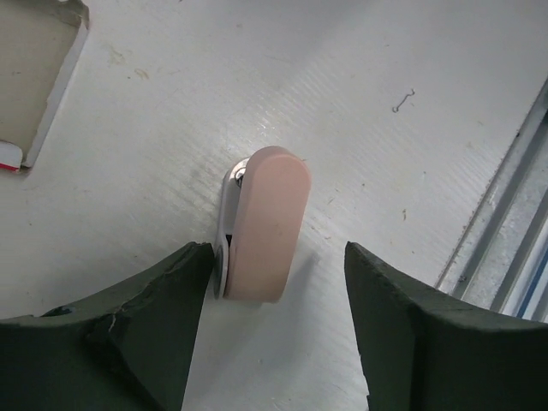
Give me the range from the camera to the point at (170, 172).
15.3 cm

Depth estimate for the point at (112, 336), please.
6.9 cm

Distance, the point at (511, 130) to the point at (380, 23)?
11.2 cm

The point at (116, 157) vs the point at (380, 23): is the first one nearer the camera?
yes

